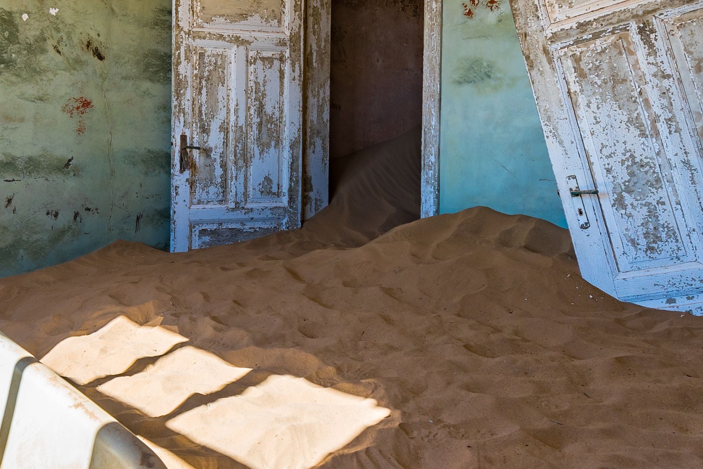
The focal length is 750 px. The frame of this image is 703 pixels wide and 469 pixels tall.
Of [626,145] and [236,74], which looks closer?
[626,145]

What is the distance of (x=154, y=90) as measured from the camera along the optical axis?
529 cm

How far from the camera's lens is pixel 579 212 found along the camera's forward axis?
404 centimetres

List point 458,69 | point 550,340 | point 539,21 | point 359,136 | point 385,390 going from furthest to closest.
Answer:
1. point 359,136
2. point 458,69
3. point 539,21
4. point 550,340
5. point 385,390

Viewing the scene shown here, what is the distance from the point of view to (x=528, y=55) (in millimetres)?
4126

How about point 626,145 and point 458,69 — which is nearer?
point 626,145

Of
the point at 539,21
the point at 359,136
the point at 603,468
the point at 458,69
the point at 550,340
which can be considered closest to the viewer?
the point at 603,468

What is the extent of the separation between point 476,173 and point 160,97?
227 centimetres

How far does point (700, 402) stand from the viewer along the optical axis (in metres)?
2.81

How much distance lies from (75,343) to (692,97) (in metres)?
3.01

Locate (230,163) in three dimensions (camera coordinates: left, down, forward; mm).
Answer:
(905, -523, 5424)

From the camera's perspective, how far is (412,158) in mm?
6593

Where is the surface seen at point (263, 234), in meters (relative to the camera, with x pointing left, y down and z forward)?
(0.69, 0.00, 5.63)

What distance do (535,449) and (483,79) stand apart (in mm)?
2977

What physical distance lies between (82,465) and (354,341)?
6.39 ft

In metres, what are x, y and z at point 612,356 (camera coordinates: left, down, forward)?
(-0.98, 0.48, 3.16)

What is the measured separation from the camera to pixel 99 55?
4.96 m

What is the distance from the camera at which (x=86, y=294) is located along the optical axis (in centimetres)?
403

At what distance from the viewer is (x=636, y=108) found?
12.6ft

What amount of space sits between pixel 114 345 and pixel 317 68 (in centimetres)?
331

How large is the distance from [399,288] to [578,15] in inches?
61.9

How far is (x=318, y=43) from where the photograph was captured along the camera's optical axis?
19.5 ft

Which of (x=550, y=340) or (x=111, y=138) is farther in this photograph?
(x=111, y=138)
